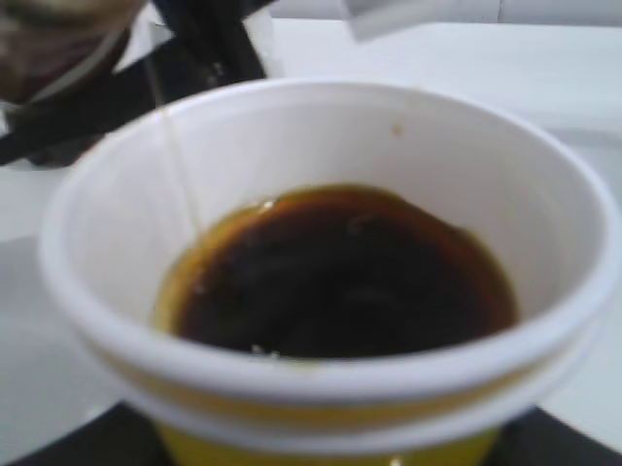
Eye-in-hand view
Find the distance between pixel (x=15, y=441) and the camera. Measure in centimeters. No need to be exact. 16
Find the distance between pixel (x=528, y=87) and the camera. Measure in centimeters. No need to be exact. 38
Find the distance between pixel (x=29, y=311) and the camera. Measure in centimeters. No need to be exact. 21
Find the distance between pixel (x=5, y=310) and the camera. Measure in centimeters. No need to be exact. 21
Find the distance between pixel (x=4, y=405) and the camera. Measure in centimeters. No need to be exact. 17
